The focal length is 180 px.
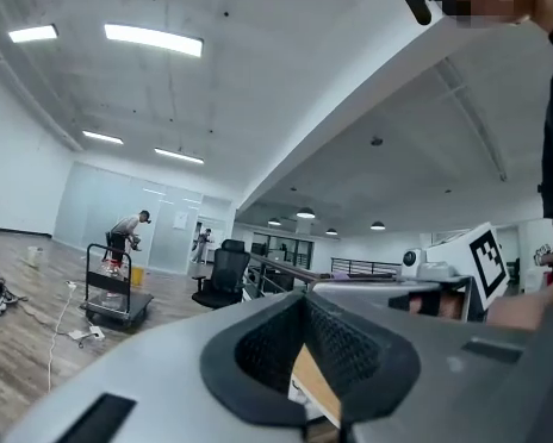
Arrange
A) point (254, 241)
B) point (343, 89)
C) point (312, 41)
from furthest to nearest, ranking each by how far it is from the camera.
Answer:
point (254, 241), point (312, 41), point (343, 89)

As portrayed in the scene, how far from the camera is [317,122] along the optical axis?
4.274ft

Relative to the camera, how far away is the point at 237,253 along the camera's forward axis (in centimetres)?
245.9

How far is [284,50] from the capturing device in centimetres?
180.7

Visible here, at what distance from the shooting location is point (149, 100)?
300.2cm

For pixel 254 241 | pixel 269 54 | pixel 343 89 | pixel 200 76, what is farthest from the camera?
pixel 254 241

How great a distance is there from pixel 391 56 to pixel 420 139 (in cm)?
277.6

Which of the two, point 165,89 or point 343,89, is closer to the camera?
point 343,89

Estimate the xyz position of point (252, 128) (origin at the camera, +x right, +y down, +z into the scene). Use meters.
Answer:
(-0.570, -2.025, 3.610)

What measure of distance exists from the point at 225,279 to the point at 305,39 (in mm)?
3265

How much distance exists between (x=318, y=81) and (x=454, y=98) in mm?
2052

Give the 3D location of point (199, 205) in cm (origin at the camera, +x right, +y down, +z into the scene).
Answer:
(-220.9, -43.3, 501.6)

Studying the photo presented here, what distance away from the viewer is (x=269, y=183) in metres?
2.811

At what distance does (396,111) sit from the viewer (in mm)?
2061

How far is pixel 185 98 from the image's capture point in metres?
2.932

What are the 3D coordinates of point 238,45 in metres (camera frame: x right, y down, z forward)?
(-0.601, -2.395, 1.816)

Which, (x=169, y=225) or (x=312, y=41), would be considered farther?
(x=169, y=225)

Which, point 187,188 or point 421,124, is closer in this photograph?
point 421,124

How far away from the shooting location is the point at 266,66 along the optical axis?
6.889ft

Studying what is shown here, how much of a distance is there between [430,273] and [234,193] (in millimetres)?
5568

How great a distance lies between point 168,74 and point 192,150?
264.5cm

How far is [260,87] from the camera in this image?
2.526m

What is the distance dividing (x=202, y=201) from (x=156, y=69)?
347.6 centimetres
